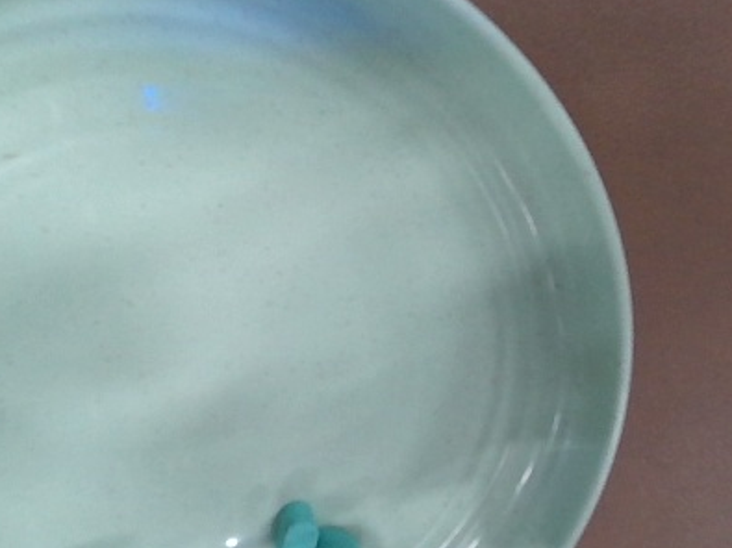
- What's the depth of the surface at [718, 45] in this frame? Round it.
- 16 centimeters
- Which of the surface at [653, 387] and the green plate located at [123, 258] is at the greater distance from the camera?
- the surface at [653, 387]
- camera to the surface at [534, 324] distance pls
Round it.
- 16 centimeters
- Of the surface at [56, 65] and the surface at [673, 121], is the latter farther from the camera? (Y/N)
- Y
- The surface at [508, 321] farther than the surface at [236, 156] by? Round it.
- 2 centimeters
